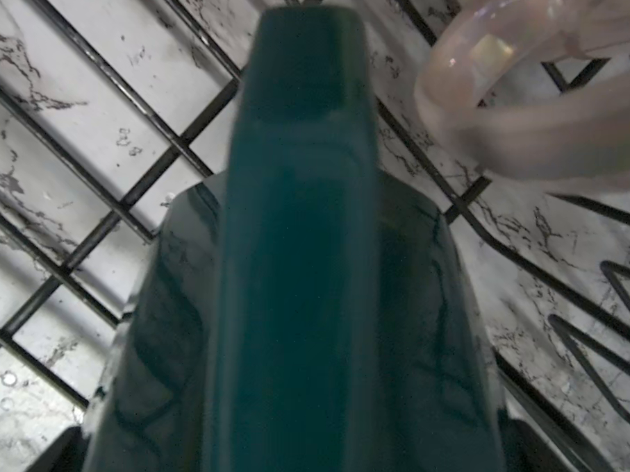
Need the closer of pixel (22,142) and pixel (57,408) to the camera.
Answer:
Pixel (22,142) sits closer.
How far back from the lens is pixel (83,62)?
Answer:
Looks like 14.7 cm.
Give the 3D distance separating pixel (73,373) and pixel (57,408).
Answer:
roughly 1.4 cm
